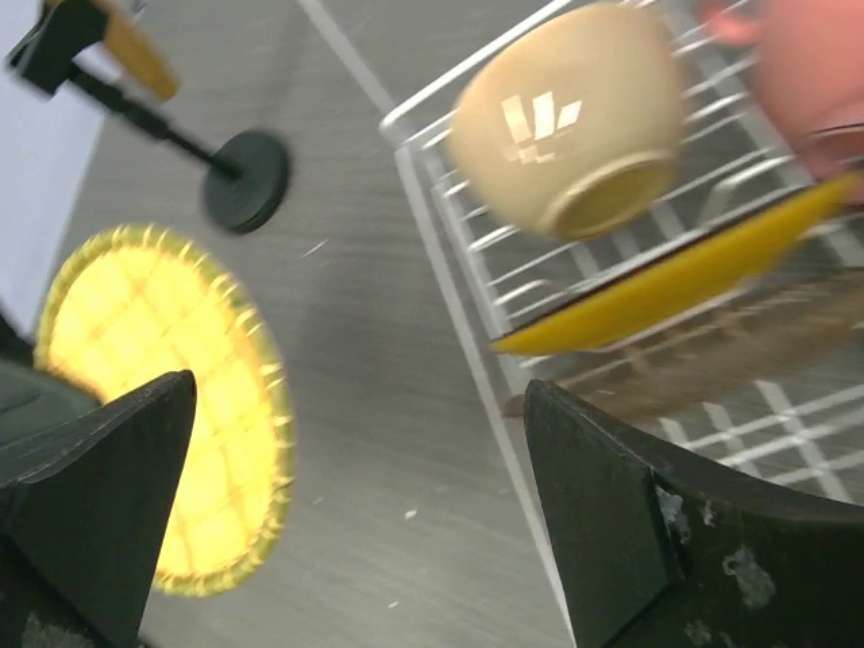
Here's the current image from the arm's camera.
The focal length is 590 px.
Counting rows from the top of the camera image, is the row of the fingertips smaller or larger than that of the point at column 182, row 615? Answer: smaller
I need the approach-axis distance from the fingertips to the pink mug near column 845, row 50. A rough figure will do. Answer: 15 cm
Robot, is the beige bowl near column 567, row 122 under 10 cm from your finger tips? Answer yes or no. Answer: no
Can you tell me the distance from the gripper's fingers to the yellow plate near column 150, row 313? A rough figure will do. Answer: 16 cm
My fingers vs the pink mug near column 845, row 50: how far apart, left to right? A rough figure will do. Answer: 19 cm to the right
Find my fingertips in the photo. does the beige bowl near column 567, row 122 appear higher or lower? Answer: higher
